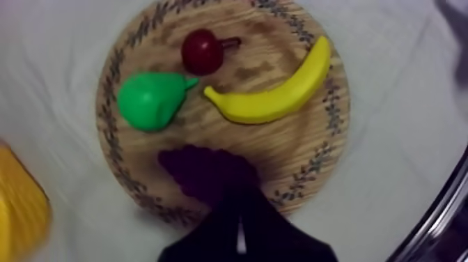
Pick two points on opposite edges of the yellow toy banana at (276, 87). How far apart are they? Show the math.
Real size ≈ 13.4 cm
Edges: (221, 112), (330, 64)
Size in pixels = √((330 - 221)² + (112 - 64)²) = 119 px
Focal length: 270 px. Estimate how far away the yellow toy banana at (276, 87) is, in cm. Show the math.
Distance from the camera = focal length × real size / size in pixels = 270 × 13.4 / 119 = 30.4 cm
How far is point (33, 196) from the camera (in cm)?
31.0
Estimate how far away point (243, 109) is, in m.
0.292
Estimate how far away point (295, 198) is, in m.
0.310
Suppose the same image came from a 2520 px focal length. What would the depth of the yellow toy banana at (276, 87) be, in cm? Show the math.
Distance from the camera = focal length × real size / size in pixels = 2520 × 13.4 / 119 = 283.8 cm
